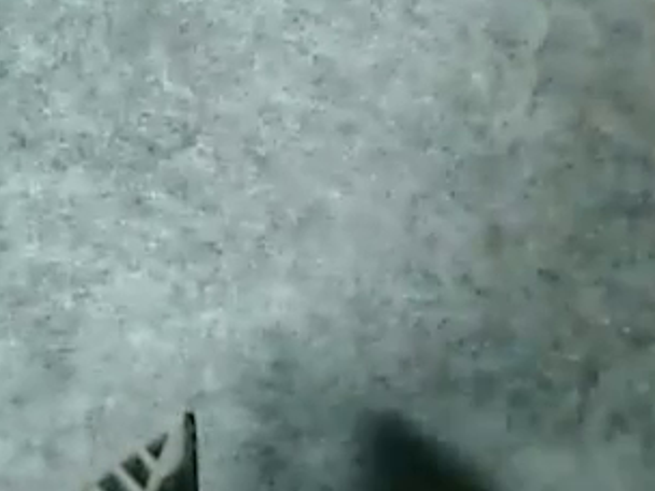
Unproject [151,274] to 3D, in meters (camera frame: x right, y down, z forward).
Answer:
(-0.025, 0.004, 0.138)

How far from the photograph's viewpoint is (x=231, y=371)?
13.6cm

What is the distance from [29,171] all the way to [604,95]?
0.277ft

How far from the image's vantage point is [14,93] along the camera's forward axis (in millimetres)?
143

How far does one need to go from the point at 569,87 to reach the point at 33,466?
9.4 cm

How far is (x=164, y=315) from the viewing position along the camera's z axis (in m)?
0.14

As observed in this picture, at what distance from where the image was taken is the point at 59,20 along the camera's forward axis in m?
0.15

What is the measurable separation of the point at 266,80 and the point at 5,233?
4.4 cm

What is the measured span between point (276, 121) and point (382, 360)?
1.50 inches

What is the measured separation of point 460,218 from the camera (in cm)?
14.0

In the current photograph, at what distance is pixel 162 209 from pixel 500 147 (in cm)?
5.0

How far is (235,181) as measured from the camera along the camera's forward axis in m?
0.14

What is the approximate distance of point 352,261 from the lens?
139mm

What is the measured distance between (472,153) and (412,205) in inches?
0.46

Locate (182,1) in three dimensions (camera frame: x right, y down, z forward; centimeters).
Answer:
(-2.2, -3.7, 14.6)

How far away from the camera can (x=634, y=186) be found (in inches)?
5.57

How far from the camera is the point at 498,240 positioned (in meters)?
0.14

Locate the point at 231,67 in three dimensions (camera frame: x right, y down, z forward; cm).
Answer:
(-1.4, -2.6, 14.4)
